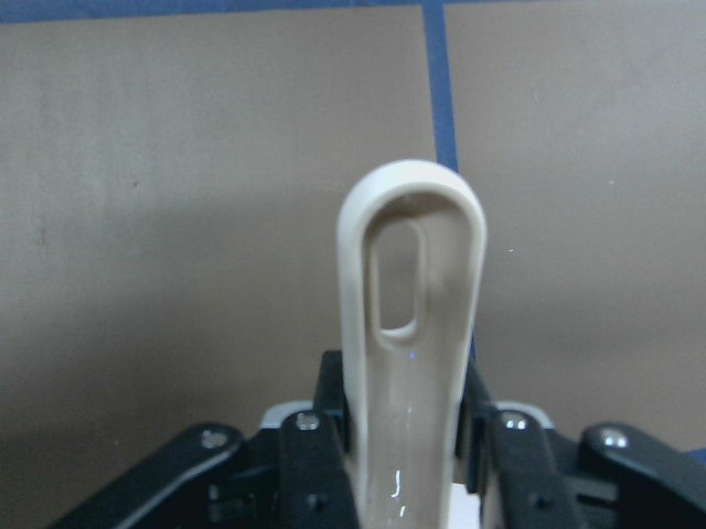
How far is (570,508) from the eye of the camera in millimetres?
79

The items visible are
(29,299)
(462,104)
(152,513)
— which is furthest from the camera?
(462,104)

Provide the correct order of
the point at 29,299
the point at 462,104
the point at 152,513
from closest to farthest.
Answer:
the point at 152,513 → the point at 29,299 → the point at 462,104

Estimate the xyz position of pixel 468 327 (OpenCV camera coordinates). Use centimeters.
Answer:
(3.0, 1.7, 13.8)

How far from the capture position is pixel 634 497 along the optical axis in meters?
0.10

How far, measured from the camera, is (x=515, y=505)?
81 millimetres

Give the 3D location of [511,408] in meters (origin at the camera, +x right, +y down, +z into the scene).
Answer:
(0.034, 0.032, 0.112)

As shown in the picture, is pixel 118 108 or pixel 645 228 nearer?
pixel 118 108

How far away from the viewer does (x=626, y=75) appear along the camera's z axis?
248mm

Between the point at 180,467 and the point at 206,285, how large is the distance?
134 mm

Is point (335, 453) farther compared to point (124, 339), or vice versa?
point (124, 339)

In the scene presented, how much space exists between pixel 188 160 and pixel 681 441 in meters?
0.27

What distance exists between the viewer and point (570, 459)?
10.6cm

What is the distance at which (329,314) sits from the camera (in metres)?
0.23

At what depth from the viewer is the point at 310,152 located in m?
0.23

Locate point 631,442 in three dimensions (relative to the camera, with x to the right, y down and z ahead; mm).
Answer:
(55, 36, 102)

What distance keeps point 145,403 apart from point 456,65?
0.669 ft

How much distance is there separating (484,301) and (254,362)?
0.11 m

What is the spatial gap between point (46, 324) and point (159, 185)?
0.07 m

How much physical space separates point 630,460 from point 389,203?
0.245 ft

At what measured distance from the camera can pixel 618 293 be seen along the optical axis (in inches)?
9.77

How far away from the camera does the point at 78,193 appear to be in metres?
0.21

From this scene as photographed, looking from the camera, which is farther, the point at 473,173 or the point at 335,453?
the point at 473,173
